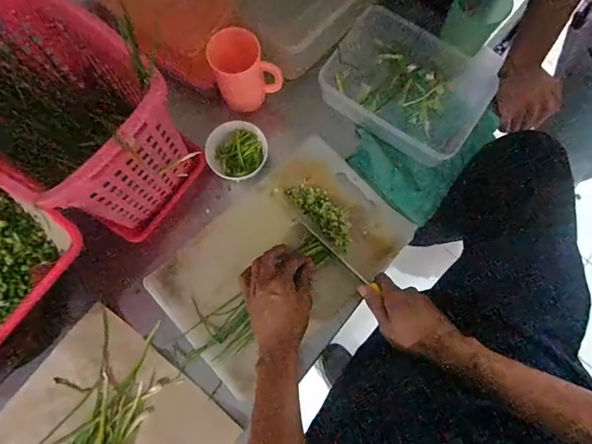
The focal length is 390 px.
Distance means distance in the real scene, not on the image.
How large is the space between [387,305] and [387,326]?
2.7 cm

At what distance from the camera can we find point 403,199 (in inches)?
24.12

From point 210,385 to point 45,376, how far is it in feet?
0.750

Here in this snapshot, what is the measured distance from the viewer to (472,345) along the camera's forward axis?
17.86 inches

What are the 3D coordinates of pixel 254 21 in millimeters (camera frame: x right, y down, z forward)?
(-68, -328, 645)

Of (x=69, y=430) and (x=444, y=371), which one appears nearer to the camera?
(x=444, y=371)

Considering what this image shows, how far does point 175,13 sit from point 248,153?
240 mm

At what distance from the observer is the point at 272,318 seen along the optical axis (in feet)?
1.630

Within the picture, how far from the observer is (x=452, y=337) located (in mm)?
465

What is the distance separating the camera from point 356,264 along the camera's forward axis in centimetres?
58.3

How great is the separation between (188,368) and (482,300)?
0.428 m

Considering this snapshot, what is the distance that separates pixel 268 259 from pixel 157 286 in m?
0.178

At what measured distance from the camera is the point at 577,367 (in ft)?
1.510

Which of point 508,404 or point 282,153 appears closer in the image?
point 508,404

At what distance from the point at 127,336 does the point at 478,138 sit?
0.619 meters

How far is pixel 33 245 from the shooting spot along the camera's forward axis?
46.3 cm

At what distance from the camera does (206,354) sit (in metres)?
0.568

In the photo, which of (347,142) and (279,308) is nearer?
(279,308)

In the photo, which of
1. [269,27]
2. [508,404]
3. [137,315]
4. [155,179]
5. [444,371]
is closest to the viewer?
[508,404]

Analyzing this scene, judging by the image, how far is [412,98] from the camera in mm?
642

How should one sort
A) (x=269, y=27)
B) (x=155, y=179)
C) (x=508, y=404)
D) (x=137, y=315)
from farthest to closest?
(x=269, y=27) → (x=137, y=315) → (x=155, y=179) → (x=508, y=404)

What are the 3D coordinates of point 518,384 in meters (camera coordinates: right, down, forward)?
(0.233, 0.170, 0.406)

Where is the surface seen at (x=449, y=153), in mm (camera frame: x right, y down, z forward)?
(245, -110, 617)
